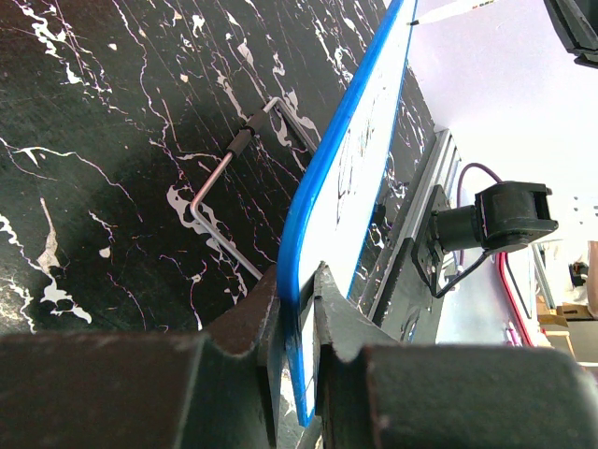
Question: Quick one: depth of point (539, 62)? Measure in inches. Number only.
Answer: 24.5

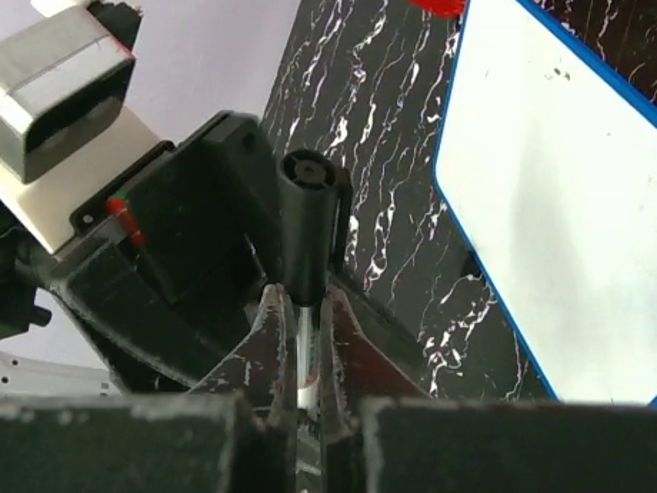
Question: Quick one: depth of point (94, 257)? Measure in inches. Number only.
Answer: 6.8

